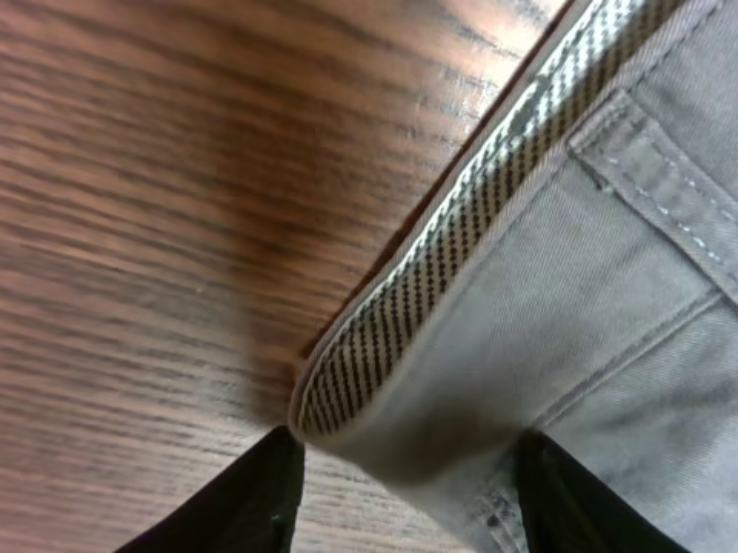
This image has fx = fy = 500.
**Work out which of the point at (734, 140) and the point at (495, 463) is closer to the camera.**
point at (734, 140)

**how far away is the point at (389, 275) from the camera in this shot
(Unit: centimeters)**
9.0

**How far apart are the point at (382, 455) and the point at (612, 57) in real space, point to point (centimeters)?**
8.4

**how far is it the point at (495, 463) to the point at (655, 166)
(Unit: centimeters)**
6.7

